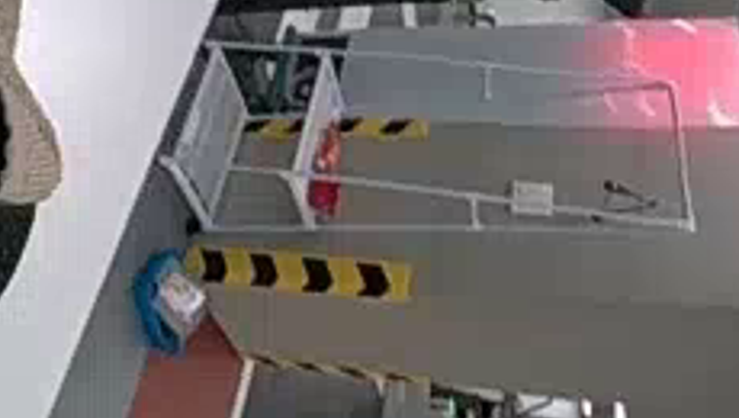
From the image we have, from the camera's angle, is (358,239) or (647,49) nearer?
(358,239)

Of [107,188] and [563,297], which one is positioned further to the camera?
[563,297]

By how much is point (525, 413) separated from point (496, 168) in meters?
11.678

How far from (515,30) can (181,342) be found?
184.3 centimetres

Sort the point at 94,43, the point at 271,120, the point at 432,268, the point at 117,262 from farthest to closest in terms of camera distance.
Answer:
1. the point at 271,120
2. the point at 432,268
3. the point at 117,262
4. the point at 94,43

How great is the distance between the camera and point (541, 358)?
253.5cm

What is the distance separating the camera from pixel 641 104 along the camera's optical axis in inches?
102.22

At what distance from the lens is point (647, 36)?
9.443 ft

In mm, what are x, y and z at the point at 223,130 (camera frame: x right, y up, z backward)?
(-553, 296, -2569)

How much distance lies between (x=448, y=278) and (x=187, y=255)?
0.916 meters

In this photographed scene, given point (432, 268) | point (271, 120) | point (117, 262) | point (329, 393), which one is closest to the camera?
point (117, 262)

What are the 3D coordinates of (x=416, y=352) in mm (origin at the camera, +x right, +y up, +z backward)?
(163, -533, -2672)

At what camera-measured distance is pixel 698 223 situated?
89.32 inches

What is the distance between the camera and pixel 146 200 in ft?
7.134

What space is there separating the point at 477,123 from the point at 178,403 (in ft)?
4.874

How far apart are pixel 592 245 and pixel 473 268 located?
1.194 feet

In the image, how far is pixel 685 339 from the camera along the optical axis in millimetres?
2280

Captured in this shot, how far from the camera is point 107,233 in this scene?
564mm

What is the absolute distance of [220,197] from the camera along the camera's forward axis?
8.364 ft

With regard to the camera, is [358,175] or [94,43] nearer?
[94,43]

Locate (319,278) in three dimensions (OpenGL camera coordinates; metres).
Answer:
(-0.176, -0.233, -2.378)

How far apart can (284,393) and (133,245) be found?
72.77 inches

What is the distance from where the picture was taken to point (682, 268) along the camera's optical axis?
7.179ft
